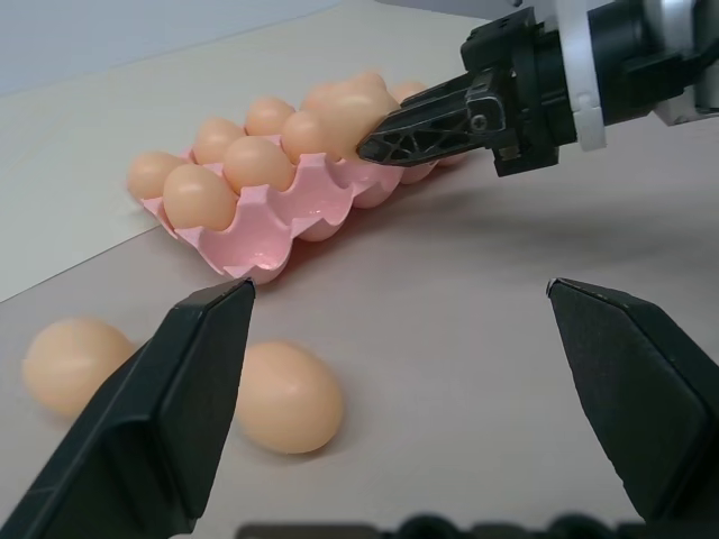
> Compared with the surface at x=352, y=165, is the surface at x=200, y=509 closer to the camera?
yes
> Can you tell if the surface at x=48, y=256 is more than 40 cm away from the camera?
no
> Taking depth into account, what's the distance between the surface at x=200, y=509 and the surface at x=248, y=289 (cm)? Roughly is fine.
The distance is about 5 cm.
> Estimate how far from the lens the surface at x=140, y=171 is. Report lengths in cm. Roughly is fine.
The depth is 27 cm.
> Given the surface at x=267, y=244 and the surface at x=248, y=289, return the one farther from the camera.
Looks like the surface at x=267, y=244.
